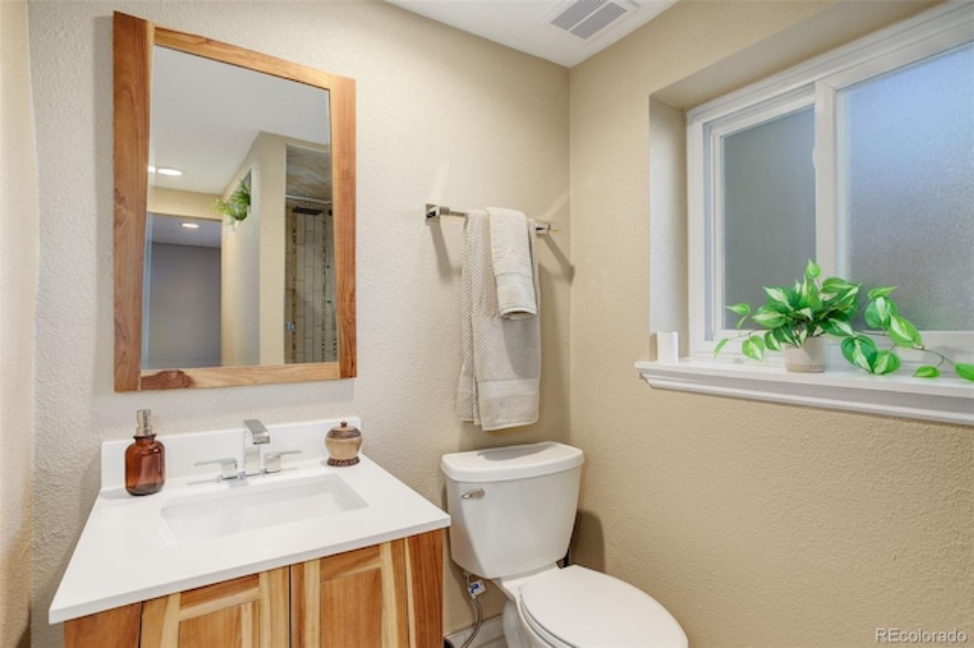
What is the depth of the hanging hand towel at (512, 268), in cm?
156.7
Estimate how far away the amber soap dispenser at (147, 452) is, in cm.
111.1
